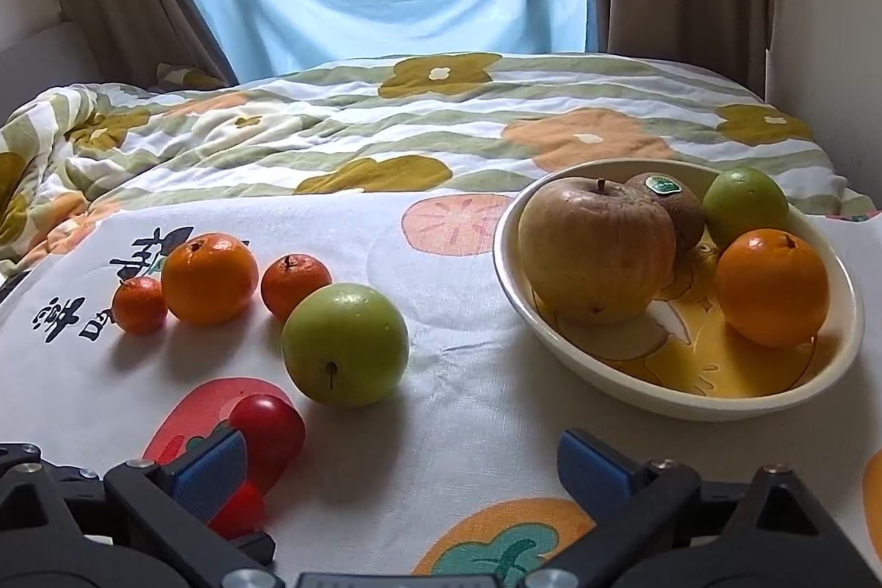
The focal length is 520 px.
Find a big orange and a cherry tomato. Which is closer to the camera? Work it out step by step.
Big orange: pixel (208, 281), depth ≈ 27.2 cm
Cherry tomato: pixel (273, 430), depth ≈ 20.4 cm
Depths: 20.4 < 27.2
Closer: cherry tomato
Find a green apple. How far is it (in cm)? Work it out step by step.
Location: (346, 343)
Endpoints: (282, 344), (408, 344)
Size in pixels = 408 - 282 = 126 px
Actual size ≈ 5.4 cm
Depth = focal length × actual size / size in pixels = 520 × 5.4 / 126 = 22.3 cm
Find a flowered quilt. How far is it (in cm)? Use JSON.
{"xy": [81, 155], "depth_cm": 101.0}
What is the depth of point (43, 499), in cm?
6.8
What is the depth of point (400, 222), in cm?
34.1
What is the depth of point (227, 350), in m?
0.273
